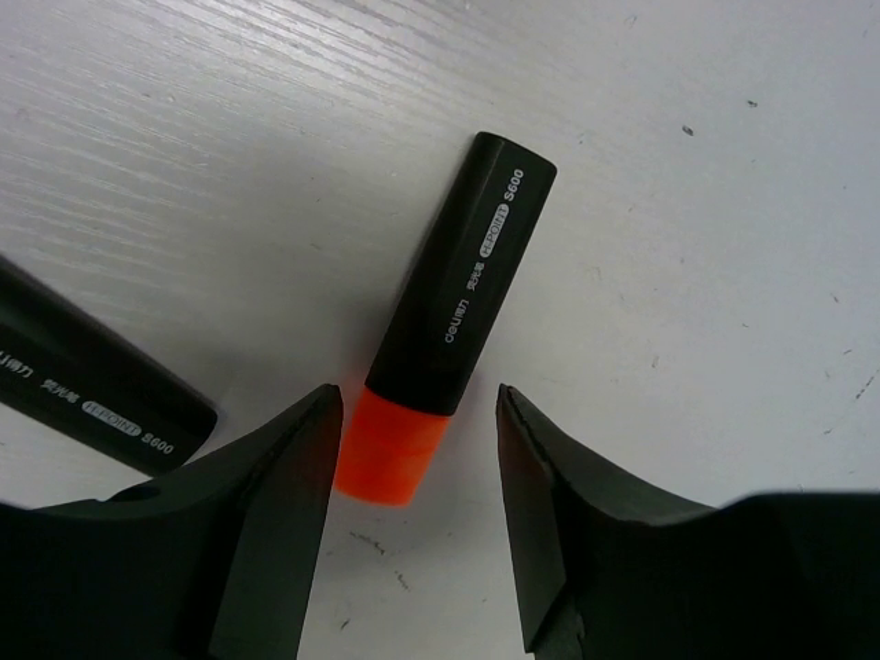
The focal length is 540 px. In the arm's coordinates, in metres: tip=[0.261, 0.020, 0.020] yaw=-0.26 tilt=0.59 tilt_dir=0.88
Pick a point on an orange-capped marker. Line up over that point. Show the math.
Orange-capped marker: pixel (461, 294)
Going straight down, the gripper lands at: (417, 398)
Error right in the image ≈ 0.011 m
Error up in the image ≈ 0.030 m
Image right, in the arm's axes = (cos(yaw), sin(yaw)) = (cos(-0.26), sin(-0.26)) = (0.966, -0.257)
Image up, in the arm's axes = (-sin(yaw), cos(yaw)) = (0.257, 0.966)
Move = error right × image right + error up × image up = 0.011 × (0.966, -0.257) + 0.030 × (0.257, 0.966) = (0.018, 0.026) m
New position = tip + move = (0.261, 0.020) + (0.018, 0.026) = (0.279, 0.046) m
Length of the move = √(0.018² + 0.026²) = 0.032 m
Lined up before the move (within 0.02 m)? 0.032 ≥ 0.02, so no
